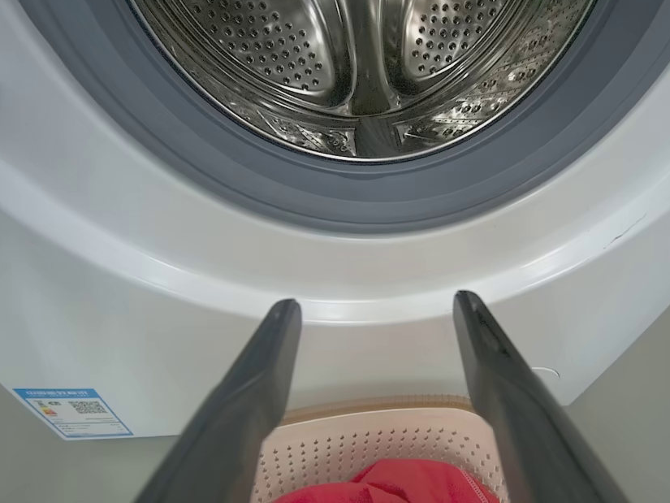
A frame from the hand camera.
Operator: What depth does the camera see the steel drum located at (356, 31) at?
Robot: Its depth is about 41.8 cm.
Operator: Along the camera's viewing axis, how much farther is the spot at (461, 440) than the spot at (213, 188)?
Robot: I'd say 11.7 cm.
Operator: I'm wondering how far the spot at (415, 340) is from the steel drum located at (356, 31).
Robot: It comes to 33.0 cm.
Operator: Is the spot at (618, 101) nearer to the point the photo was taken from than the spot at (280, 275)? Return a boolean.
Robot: True
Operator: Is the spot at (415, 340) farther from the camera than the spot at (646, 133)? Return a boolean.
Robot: True
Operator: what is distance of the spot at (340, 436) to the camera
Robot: 34.5 cm from the camera.
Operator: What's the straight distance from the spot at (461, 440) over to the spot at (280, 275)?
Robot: About 22.0 cm.
